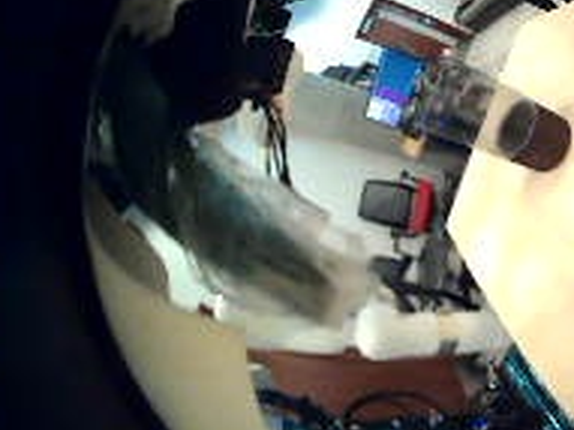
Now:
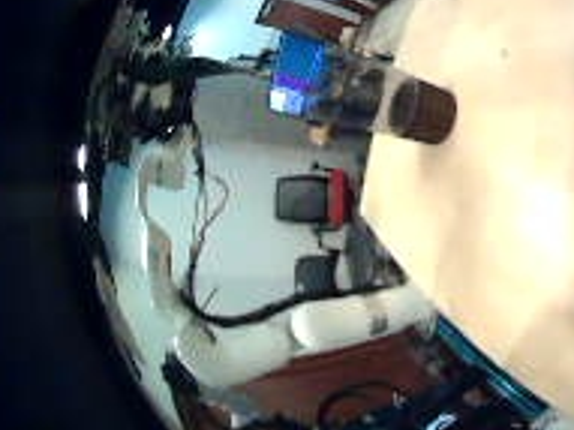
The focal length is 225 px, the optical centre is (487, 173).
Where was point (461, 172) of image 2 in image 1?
[568, 204]
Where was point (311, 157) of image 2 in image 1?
[401, 166]
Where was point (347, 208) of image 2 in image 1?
[428, 219]
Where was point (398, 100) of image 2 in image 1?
[510, 122]
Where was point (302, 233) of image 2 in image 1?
[379, 233]
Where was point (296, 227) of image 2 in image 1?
[375, 227]
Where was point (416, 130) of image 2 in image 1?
[527, 155]
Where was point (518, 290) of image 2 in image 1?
out of view
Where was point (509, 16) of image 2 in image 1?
out of view
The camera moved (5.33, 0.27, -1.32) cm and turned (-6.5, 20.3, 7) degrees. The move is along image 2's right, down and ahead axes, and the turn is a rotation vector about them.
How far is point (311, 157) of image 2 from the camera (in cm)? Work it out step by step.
In image 1: (401, 166)
Lens distortion: too large to triangulate
Estimated depth ≈ 205.7 cm
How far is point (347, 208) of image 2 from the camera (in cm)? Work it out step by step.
In image 1: (428, 219)
Lens distortion: too large to triangulate
Estimated depth ≈ 171.0 cm
